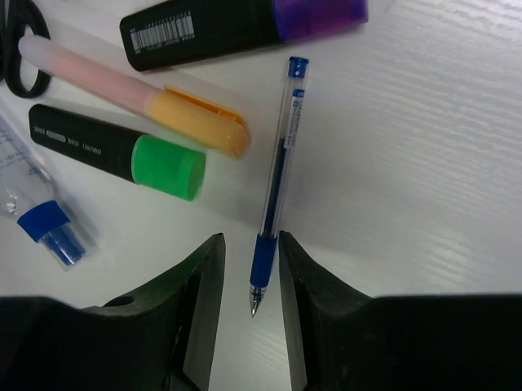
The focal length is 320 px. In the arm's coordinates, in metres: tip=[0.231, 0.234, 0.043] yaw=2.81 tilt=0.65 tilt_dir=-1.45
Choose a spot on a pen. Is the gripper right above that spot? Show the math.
Pen: pixel (296, 81)
Going straight down, the gripper lands at: (263, 225)
Offset right in the image ≈ 0.017 m
Offset up in the image ≈ 0.069 m
Image right, in the arm's axes = (cos(yaw), sin(yaw)) = (cos(2.81), sin(2.81)) = (-0.946, 0.326)
Image up, in the arm's axes = (-sin(yaw), cos(yaw)) = (-0.326, -0.946)
Move = offset right · image right + offset up · image up = 0.017 · (-0.946, 0.326) + 0.069 · (-0.326, -0.946) = (-0.039, -0.060) m
Goal = tip + move = (0.231, 0.234) + (-0.039, -0.060) = (0.192, 0.174) m
Length of the move = √((-0.039)² + (-0.060)²) = 0.072 m
Lined up (within 0.02 m)? 0.072 ≥ 0.02, so no
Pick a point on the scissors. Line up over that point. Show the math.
Scissors: pixel (24, 14)
Going straight down, the gripper lands at: (263, 225)
Offset right in the image ≈ -0.124 m
Offset up in the image ≈ 0.105 m
Image right, in the arm's axes = (cos(yaw), sin(yaw)) = (cos(2.81), sin(2.81)) = (-0.946, 0.326)
Image up, in the arm's axes = (-sin(yaw), cos(yaw)) = (-0.326, -0.946)
Move = offset right · image right + offset up · image up = -0.124 · (-0.946, 0.326) + 0.105 · (-0.326, -0.946) = (0.083, -0.140) m
Goal = tip + move = (0.231, 0.234) + (0.083, -0.140) = (0.314, 0.094) m
Length of the move = √(0.083² + (-0.140)²) = 0.163 m
Lined up before the move (within 0.02 m)? 0.163 ≥ 0.02, so no
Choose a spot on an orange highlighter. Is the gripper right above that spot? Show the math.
Orange highlighter: pixel (200, 120)
Going straight down, the gripper lands at: (263, 225)
Offset right in the image ≈ -0.021 m
Offset up in the image ≈ 0.053 m
Image right, in the arm's axes = (cos(yaw), sin(yaw)) = (cos(2.81), sin(2.81)) = (-0.946, 0.326)
Image up, in the arm's axes = (-sin(yaw), cos(yaw)) = (-0.326, -0.946)
Move = offset right · image right + offset up · image up = -0.021 · (-0.946, 0.326) + 0.053 · (-0.326, -0.946) = (0.003, -0.057) m
Goal = tip + move = (0.231, 0.234) + (0.003, -0.057) = (0.234, 0.177) m
Length of the move = √(0.003² + (-0.057)²) = 0.057 m
Lined up (within 0.02 m)? 0.057 ≥ 0.02, so no
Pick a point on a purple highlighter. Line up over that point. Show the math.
Purple highlighter: pixel (180, 32)
Going straight down, the gripper lands at: (263, 225)
Offset right in the image ≈ -0.030 m
Offset up in the image ≈ 0.089 m
Image right, in the arm's axes = (cos(yaw), sin(yaw)) = (cos(2.81), sin(2.81)) = (-0.946, 0.326)
Image up, in the arm's axes = (-sin(yaw), cos(yaw)) = (-0.326, -0.946)
Move = offset right · image right + offset up · image up = -0.030 · (-0.946, 0.326) + 0.089 · (-0.326, -0.946) = (-0.001, -0.094) m
Goal = tip + move = (0.231, 0.234) + (-0.001, -0.094) = (0.230, 0.140) m
Length of the move = √((-0.001)² + (-0.094)²) = 0.094 m
Lined up before the move (within 0.02 m)? 0.094 ≥ 0.02, so no
